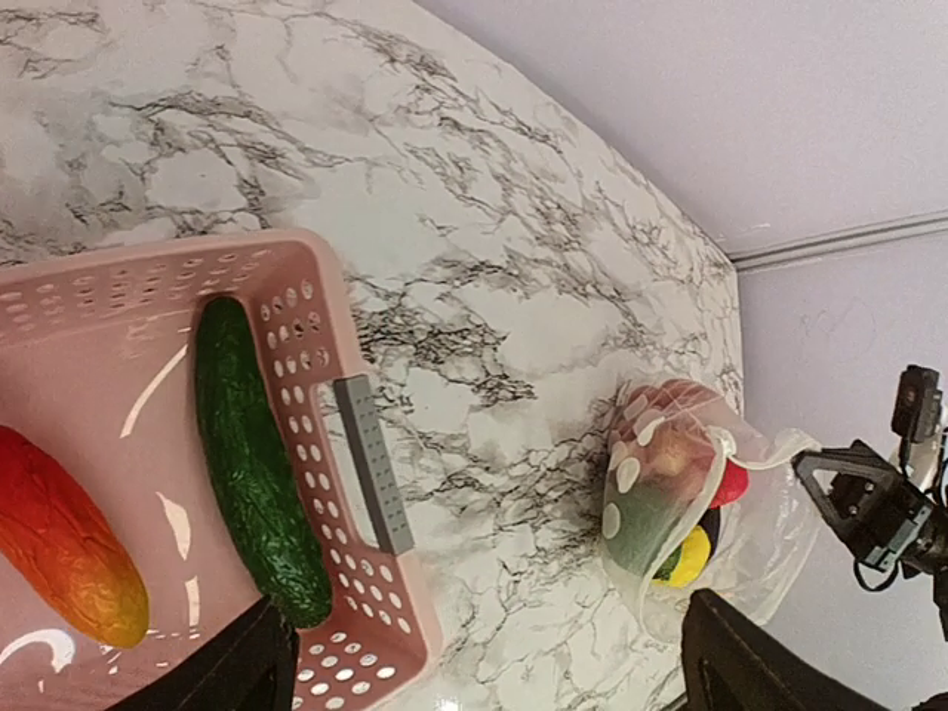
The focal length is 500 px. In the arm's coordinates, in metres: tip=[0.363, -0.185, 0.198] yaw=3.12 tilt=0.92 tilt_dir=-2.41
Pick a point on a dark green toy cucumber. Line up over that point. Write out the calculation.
Dark green toy cucumber: at (245, 451)
Going straight down, the gripper lands at: (251, 521)
Error right in the image ≈ -0.003 m
Error up in the image ≈ 0.032 m
Image right, in the arm's axes = (cos(yaw), sin(yaw)) = (cos(3.12), sin(3.12)) = (-1.000, 0.022)
Image up, in the arm's axes = (-sin(yaw), cos(yaw)) = (-0.022, -1.000)
Move = error right × image right + error up × image up = -0.003 × (-1.000, 0.022) + 0.032 × (-0.022, -1.000) = (0.002, -0.032) m
New position = tip + move = (0.363, -0.185) + (0.002, -0.032) = (0.365, -0.217) m
Distance to move = √(0.002² + (-0.032)²) = 0.032 m
Already lined up (within 0.02 m)? 0.032 ≥ 0.02, so no
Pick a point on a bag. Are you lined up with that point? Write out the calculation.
Bag: at (676, 436)
Going straight down, the gripper lands at: (251, 521)
Error right in the image ≈ 0.286 m
Error up in the image ≈ 0.035 m
Image right, in the arm's axes = (cos(yaw), sin(yaw)) = (cos(3.12), sin(3.12)) = (-1.000, 0.022)
Image up, in the arm's axes = (-sin(yaw), cos(yaw)) = (-0.022, -1.000)
Move = error right × image right + error up × image up = 0.286 × (-1.000, 0.022) + 0.035 × (-0.022, -1.000) = (-0.287, -0.029) m
New position = tip + move = (0.363, -0.185) + (-0.287, -0.029) = (0.076, -0.214) m
Distance to move = √((-0.287)² + (-0.029)²) = 0.288 m
Lined up (within 0.02 m)? 0.288 ≥ 0.02, so no
